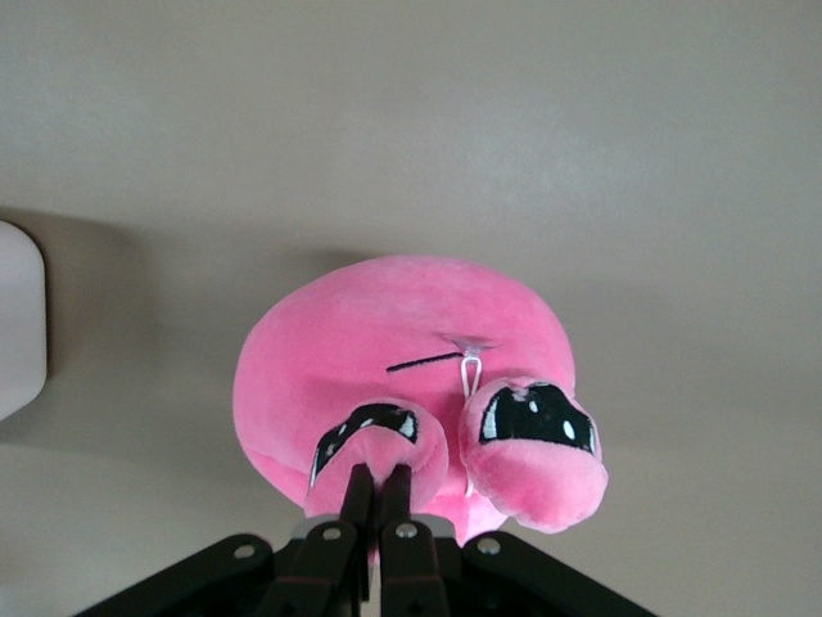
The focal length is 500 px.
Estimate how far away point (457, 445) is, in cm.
20.5
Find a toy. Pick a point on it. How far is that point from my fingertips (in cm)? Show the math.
Where the fingertips would meet: at (381, 491), depth ≈ 16.4 cm
Toy: at (424, 363), depth ≈ 23.5 cm
Forward = object depth − fingertip depth = 23.5 − 16.4 = 7.1 cm
Right of the fingertips ≈ 1.6 cm
Down from the fingertips ≈ -3.5 cm
Straight-line distance = √(forward² + right² + down²) = √(7.1² + 1.6² + (-3.5)²) = 8.1 cm
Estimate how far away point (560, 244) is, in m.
0.478
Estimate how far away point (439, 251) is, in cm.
48.3
